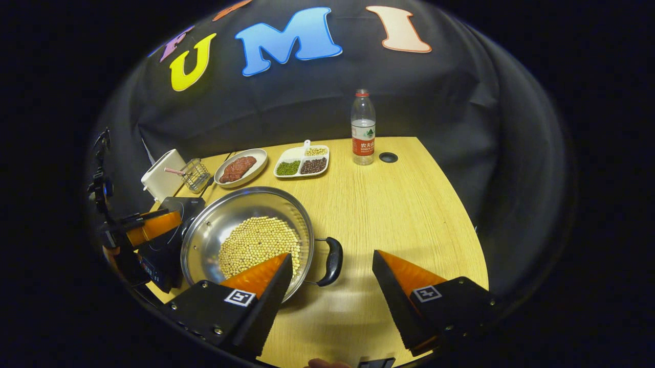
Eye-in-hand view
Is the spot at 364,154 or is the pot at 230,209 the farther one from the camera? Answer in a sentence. Comparing the spot at 364,154 with the pot at 230,209, the object at greater depth is the spot at 364,154.
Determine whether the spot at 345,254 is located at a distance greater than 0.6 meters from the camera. no
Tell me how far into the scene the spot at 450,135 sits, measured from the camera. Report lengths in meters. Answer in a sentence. In camera coordinates, the spot at 450,135 has a depth of 0.462 meters.
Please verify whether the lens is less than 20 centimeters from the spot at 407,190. no
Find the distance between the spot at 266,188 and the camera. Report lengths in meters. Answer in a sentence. The z-distance from the camera to the spot at 266,188 is 0.315 meters.
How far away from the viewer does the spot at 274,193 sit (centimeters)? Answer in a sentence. From where the picture was taken, the spot at 274,193 is about 30.6 centimeters away.
